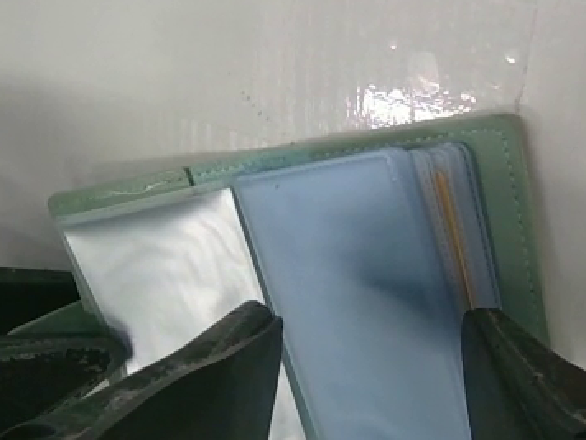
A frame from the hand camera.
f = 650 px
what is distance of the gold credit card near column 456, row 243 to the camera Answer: 6.0 in
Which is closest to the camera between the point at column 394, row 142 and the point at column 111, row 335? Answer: the point at column 394, row 142
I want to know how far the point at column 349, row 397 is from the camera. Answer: 7.2 in
